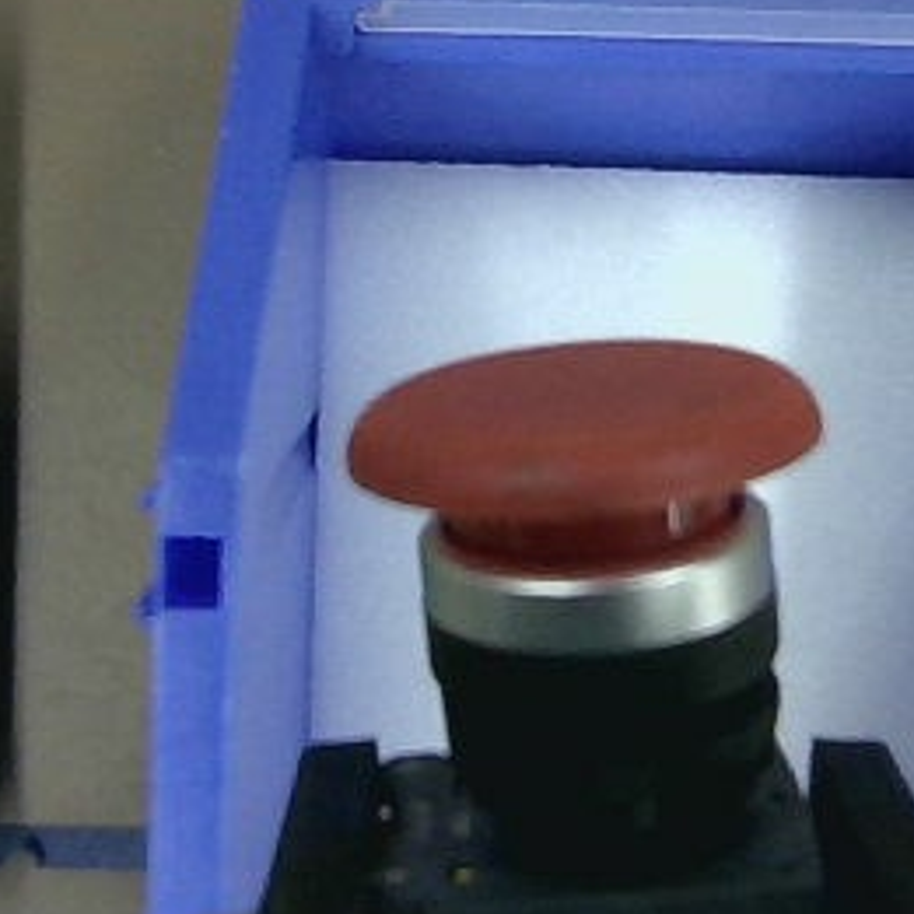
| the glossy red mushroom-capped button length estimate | 0.04 m |
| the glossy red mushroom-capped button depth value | 0.13 m |
